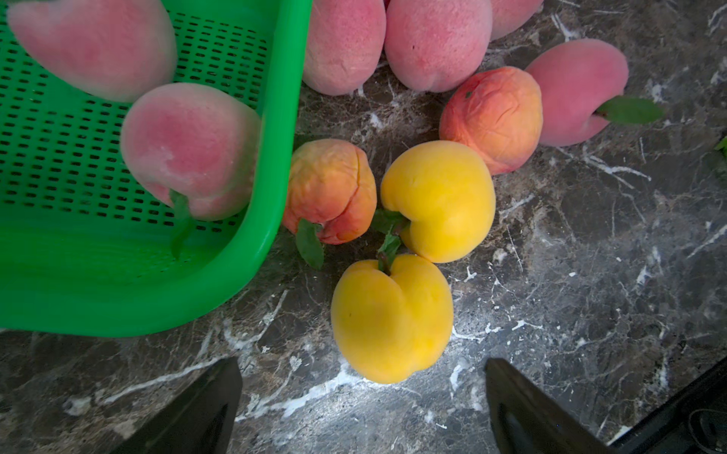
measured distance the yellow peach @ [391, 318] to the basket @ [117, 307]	12.6 cm
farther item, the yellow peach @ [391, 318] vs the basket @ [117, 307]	the yellow peach
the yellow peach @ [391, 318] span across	7.8 cm
